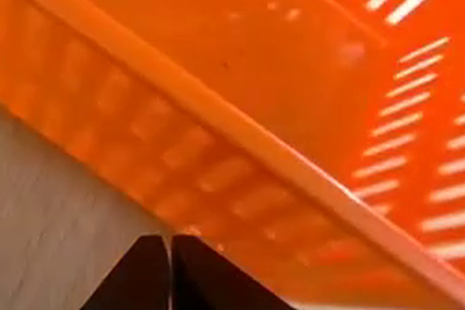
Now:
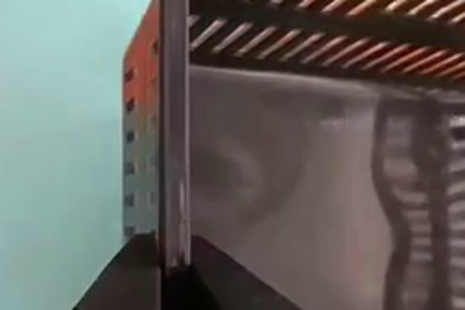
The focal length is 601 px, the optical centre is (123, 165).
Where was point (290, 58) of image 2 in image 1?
out of view
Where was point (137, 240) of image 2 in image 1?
on the gripper
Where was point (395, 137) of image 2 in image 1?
out of view
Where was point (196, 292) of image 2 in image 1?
on the gripper
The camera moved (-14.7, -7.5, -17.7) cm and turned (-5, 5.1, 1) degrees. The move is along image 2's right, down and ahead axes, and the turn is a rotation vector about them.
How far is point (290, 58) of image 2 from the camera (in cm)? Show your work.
Match in image 1: out of view, so can't triangulate
Depth by eye ≈ 17.1 cm
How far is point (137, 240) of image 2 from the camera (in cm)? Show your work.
Match in image 1: it moves with the camera, so can't triangulate
Depth by eye ≈ 10.1 cm
